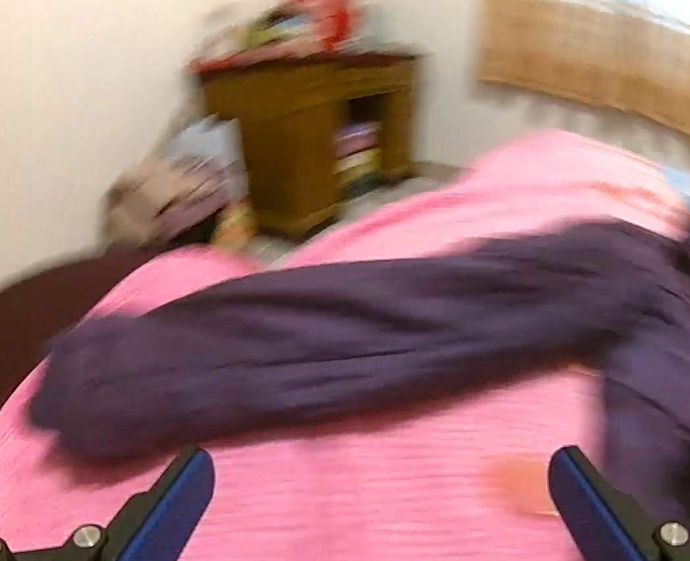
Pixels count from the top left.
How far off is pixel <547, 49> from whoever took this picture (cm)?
151.0
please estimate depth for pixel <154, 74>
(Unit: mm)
1262
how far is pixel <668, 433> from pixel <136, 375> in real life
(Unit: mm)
287
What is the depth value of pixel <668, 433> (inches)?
6.2
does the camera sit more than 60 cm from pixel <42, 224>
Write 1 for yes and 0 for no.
1
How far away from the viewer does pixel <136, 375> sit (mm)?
178
